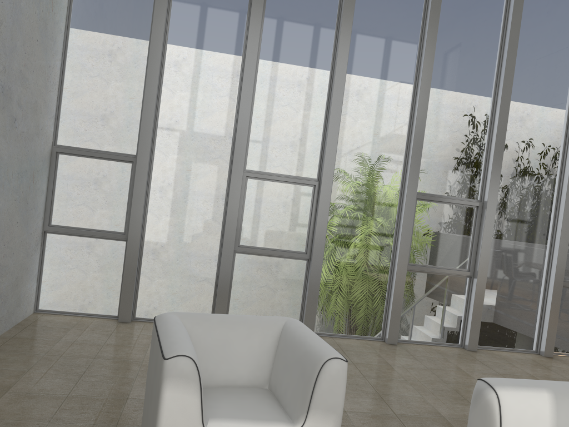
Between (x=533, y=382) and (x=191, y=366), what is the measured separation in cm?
147

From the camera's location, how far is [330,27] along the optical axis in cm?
507

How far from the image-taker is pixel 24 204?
13.7 feet

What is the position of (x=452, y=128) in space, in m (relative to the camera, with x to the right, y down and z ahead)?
(1.81, -0.92, 5.31)

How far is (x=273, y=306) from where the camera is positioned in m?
5.11

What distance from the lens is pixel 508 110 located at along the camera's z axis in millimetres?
5271

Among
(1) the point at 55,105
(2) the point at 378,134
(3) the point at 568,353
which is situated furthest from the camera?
(3) the point at 568,353

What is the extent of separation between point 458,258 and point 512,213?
31.5 inches

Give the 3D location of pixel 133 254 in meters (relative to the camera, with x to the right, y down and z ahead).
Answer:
(-1.46, 0.40, 4.77)

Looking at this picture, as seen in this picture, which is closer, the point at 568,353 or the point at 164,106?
the point at 164,106

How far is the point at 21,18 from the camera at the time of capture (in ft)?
12.0

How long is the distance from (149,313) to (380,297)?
2.40m

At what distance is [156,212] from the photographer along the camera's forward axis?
16.1ft

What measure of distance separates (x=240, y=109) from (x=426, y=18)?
86.5 inches

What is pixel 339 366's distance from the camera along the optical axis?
2.18m

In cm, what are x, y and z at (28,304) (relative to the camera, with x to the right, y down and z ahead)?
(-237, 85, 456)

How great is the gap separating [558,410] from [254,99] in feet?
12.6

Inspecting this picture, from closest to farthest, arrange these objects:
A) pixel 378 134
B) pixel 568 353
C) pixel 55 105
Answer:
pixel 55 105
pixel 378 134
pixel 568 353

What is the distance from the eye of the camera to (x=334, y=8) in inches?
199

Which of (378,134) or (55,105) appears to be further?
(378,134)

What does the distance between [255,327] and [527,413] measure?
132 cm

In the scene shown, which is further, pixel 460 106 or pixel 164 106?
pixel 460 106

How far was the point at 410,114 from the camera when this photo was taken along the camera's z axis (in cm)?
523
